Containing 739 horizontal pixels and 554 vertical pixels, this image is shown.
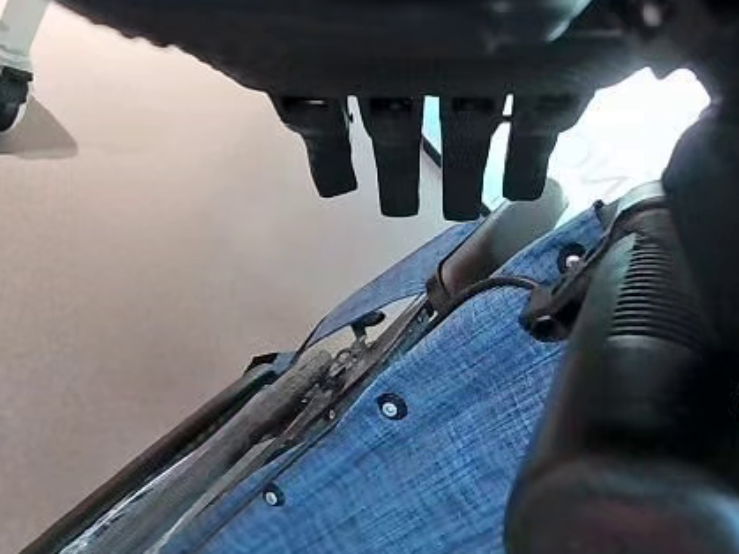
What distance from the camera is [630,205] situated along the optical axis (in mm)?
137

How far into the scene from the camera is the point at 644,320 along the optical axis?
0.08 metres

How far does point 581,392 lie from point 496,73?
4.8 cm

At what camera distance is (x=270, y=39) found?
0.06 m

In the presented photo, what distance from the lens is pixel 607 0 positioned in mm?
55

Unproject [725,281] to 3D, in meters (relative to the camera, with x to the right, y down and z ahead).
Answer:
(0.040, 0.001, 0.056)

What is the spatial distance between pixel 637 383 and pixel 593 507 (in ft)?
0.06

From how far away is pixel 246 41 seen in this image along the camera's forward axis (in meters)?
0.07

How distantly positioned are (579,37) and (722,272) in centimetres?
3.3

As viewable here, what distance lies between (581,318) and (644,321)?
0.059 ft

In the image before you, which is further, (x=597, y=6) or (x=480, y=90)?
(x=480, y=90)

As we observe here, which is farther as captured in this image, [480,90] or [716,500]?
[480,90]

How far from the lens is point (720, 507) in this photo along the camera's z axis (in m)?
0.05

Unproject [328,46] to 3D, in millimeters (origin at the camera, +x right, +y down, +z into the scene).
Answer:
(-5, -27, 64)

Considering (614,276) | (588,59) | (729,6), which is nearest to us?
(729,6)

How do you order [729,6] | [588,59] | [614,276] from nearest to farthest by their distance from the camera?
[729,6] → [588,59] → [614,276]

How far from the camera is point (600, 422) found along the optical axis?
0.06m

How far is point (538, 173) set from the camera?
14.2 cm

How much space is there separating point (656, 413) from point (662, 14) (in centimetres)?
4.4

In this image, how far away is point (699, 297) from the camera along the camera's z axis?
6.5cm

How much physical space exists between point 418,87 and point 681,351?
0.186 feet

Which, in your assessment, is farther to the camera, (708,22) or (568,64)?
(568,64)

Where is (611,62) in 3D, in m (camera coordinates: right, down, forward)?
(0.032, -0.029, 0.068)
